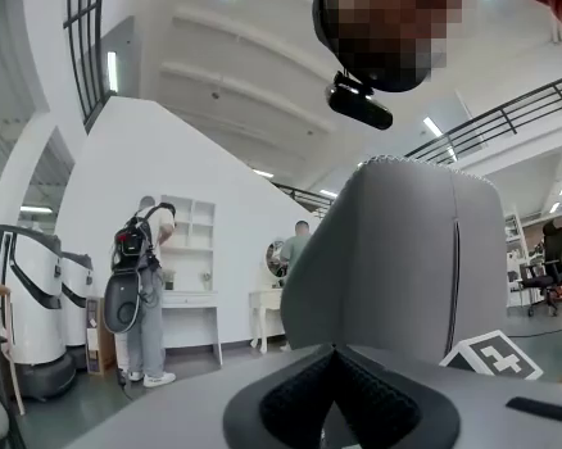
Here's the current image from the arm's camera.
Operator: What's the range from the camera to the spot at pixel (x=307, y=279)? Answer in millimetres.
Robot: About 241mm.
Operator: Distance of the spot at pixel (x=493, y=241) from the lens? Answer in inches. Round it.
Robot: It's roughly 8in from the lens.
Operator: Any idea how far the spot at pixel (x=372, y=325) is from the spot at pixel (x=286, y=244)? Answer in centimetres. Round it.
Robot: Straight line: 227cm.
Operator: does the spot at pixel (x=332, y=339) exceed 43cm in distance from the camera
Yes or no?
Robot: no
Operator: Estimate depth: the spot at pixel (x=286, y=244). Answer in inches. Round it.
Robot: About 96in.
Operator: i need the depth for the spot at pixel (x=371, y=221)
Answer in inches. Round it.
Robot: 8in or so.
